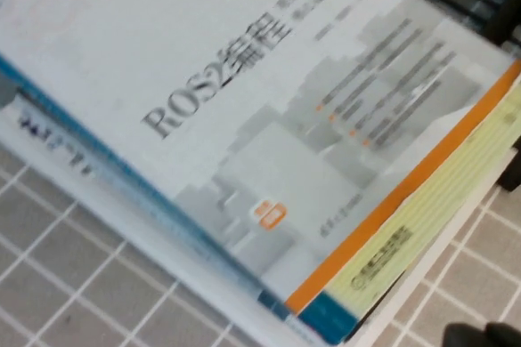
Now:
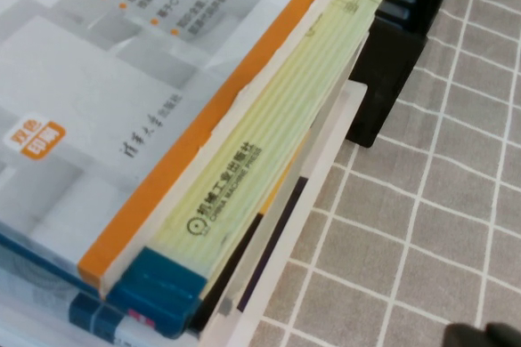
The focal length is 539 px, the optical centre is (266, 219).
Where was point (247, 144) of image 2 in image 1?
[402, 227]
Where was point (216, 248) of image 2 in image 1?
[366, 301]
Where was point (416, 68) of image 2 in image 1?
out of view
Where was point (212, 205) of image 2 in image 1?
[371, 269]
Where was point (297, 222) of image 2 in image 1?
[429, 260]
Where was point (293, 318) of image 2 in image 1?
[410, 322]
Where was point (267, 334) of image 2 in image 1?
[388, 332]
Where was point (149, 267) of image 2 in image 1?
[324, 305]
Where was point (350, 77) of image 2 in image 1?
hidden
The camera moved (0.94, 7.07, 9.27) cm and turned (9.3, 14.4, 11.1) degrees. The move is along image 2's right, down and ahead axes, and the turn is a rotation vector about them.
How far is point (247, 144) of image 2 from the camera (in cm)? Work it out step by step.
In image 1: (402, 227)
Lens distortion: small
Corrected for the turn = (402, 227) rotated by (-9.3, -14.4, -11.1) degrees = (273, 301)
Disparity in y = 301 - 144 = 157 px
Pixels from centre = 301 - 219 = 82 px
Depth = (focal length * move down - pixels from centre * move ahead) / disparity = (539 * 7.07 - 82 * 9.27) / 157 = (3810.73 - 760.14) / 157 = 3050.59 / 157 = 19.4 cm
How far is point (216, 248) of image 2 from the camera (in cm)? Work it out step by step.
In image 1: (366, 301)
Lens distortion: small
Corrected for the turn = (366, 301) rotated by (-9.3, -14.4, -11.1) degrees = (254, 383)
Disparity in y = 383 - 248 = 135 px
Pixels from centre = 383 - 219 = 164 px
Depth = (focal length * move down - pixels from centre * move ahead) / disparity = (539 * 7.07 - 164 * 9.27) / 135 = (3810.73 - 1520.28) / 135 = 2290.45 / 135 = 17.0 cm
